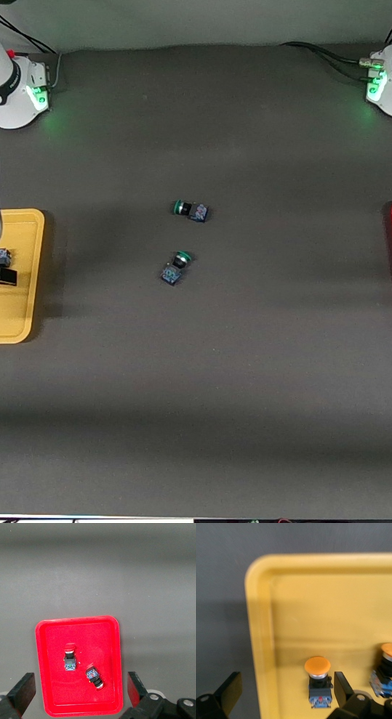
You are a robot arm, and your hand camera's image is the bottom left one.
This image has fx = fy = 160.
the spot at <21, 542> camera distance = 49.5 cm
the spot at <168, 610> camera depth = 52.3 cm
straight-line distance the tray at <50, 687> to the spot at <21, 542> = 49.1 cm
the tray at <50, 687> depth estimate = 54.0 cm
